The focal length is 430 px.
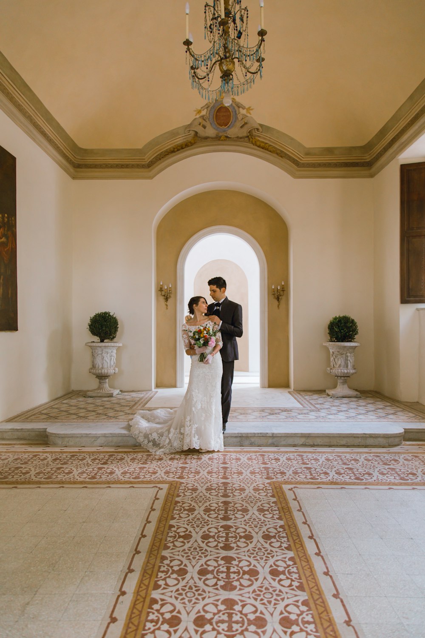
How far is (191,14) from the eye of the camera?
7.08 m

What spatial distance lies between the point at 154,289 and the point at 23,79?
4407 millimetres

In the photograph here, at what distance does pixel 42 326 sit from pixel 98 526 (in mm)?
4929

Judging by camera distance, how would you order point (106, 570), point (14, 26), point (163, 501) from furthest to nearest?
point (14, 26) → point (163, 501) → point (106, 570)

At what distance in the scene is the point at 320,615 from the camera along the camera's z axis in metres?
2.33

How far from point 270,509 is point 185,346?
2261 mm

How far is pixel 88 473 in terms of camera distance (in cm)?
461

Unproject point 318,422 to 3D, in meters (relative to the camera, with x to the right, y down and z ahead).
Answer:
(1.50, 1.47, 6.11)

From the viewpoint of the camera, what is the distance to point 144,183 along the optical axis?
29.8 feet

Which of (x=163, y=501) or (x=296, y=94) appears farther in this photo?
(x=296, y=94)

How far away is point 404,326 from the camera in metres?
7.75

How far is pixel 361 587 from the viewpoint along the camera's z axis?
8.45 feet

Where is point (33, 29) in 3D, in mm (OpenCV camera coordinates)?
(-2644, -4268, 6367)

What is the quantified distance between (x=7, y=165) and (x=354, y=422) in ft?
20.4

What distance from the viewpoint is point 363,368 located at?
351 inches

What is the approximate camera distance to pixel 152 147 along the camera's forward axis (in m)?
8.84

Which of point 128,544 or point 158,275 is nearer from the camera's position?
point 128,544

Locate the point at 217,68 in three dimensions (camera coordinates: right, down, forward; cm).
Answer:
(10, -488, 842)

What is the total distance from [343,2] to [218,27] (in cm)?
292

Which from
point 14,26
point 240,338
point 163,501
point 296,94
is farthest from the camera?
point 240,338

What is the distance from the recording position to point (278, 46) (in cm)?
752

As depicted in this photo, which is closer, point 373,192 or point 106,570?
point 106,570

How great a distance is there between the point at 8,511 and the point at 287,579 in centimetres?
240
